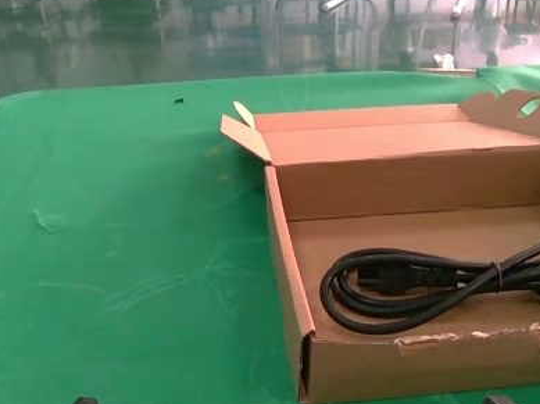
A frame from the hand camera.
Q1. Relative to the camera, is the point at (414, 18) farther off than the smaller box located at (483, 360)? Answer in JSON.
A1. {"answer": true}

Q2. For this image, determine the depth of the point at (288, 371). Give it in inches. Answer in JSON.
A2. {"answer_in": 12.7}

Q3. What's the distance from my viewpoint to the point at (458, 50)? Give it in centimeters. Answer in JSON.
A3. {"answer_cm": 295.5}

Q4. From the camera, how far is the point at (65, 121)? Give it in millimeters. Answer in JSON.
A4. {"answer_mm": 659}

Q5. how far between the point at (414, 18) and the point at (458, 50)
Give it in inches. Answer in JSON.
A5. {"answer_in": 24.2}

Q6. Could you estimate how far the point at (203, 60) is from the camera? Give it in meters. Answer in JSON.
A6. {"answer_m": 2.952}

